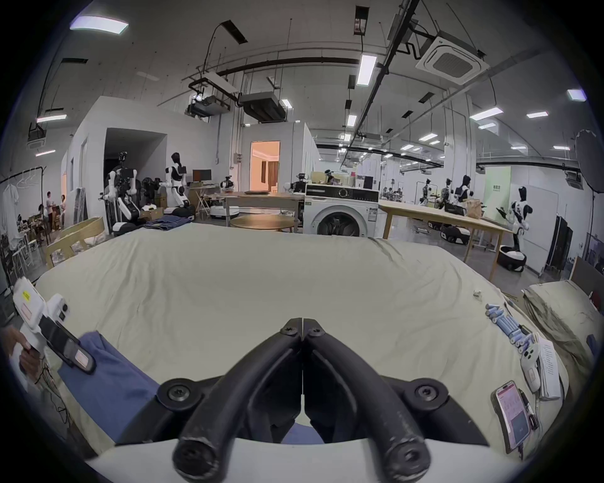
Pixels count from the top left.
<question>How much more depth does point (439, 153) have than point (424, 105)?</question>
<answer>Around 2.9 ft</answer>
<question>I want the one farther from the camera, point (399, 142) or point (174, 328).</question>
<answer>Point (399, 142)</answer>
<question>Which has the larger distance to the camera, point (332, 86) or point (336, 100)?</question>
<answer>Point (336, 100)</answer>
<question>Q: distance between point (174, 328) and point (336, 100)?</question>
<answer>Around 31.4 ft</answer>
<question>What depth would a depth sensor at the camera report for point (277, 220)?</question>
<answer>Around 6.4 ft</answer>
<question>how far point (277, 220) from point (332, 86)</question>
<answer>Around 24.1 ft</answer>
